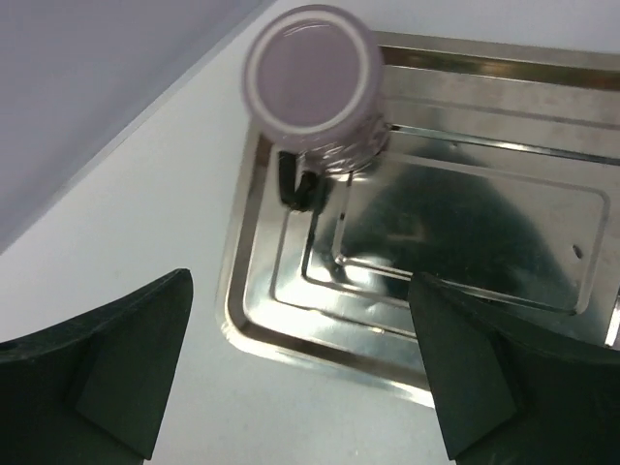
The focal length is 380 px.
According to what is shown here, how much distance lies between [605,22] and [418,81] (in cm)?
12.6

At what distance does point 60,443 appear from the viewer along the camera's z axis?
7.1 cm

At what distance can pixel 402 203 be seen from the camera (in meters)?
0.286

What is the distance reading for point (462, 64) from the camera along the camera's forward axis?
0.276 metres

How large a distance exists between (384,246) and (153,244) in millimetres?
199

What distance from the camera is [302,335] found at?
0.994 ft

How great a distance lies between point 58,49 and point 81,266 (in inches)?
7.33

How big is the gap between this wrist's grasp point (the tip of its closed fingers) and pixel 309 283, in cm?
15.4

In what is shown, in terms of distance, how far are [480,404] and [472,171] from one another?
0.217 m

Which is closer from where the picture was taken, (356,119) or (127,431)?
(127,431)

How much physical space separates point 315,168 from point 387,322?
0.415ft

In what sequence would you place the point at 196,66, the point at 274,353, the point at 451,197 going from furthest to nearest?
the point at 196,66
the point at 274,353
the point at 451,197

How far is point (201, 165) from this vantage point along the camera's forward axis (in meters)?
0.325

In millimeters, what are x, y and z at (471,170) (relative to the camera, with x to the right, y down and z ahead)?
(118, -44, 274)

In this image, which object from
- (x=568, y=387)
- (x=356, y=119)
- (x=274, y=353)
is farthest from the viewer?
(x=274, y=353)

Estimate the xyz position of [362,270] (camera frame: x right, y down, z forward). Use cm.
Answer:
(4.2, 3.0, 29.2)

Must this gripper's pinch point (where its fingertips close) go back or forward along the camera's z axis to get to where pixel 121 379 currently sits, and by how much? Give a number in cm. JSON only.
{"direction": "back", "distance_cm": 5.7}

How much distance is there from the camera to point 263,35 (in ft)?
0.724

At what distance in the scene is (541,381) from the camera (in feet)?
0.220

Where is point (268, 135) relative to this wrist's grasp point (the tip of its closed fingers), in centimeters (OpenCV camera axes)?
(-2.0, -7.5, 7.6)

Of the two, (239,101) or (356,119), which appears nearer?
(356,119)

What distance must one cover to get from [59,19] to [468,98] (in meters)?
0.287

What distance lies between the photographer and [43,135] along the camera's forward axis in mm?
319

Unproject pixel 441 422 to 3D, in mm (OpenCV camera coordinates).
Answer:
(41, 59, 116)

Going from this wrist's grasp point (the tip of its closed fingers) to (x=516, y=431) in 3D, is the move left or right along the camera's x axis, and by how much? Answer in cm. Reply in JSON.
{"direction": "right", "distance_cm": 4.5}

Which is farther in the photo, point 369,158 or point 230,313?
point 230,313

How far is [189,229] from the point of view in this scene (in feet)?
1.073
